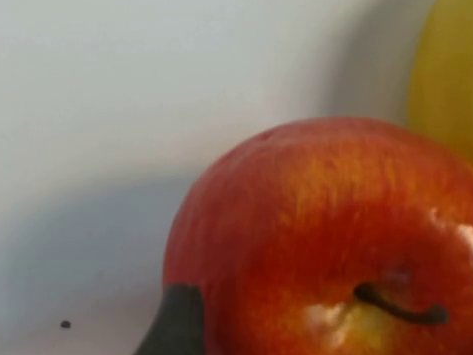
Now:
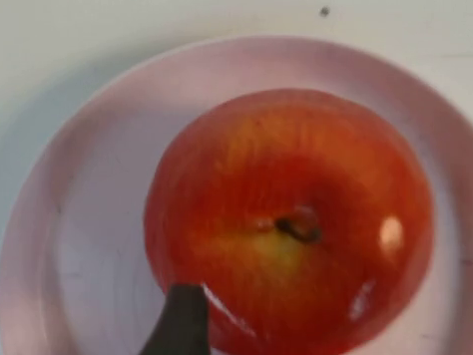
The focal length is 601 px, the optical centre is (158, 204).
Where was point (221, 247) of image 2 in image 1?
moved
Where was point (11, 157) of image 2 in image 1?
out of view
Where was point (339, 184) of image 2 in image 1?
moved
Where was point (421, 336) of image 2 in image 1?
out of view
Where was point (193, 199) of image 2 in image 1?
moved
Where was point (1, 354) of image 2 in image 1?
out of view
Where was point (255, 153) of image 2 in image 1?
moved
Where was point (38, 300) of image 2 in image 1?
out of view
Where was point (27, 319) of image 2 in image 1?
out of view
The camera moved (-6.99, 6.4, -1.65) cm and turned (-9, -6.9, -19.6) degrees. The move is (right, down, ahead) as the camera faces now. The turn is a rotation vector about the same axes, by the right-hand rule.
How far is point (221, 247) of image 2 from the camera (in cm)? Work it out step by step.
In image 1: it moved, so can't triangulate
Estimated depth ≈ 15.2 cm
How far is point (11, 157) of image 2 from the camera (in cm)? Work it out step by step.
In image 1: out of view, so can't triangulate
Estimated depth ≈ 23.3 cm
